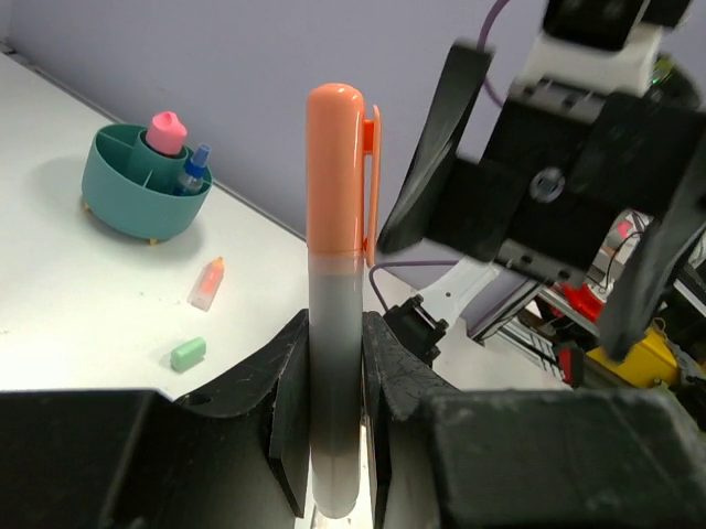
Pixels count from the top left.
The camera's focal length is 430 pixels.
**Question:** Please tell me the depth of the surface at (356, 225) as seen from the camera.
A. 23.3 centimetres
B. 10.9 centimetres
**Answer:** B

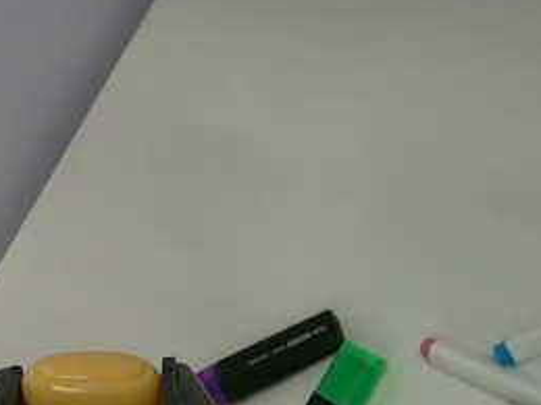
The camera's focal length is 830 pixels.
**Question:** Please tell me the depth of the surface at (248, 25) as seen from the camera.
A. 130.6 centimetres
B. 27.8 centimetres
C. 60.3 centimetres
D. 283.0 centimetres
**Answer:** C

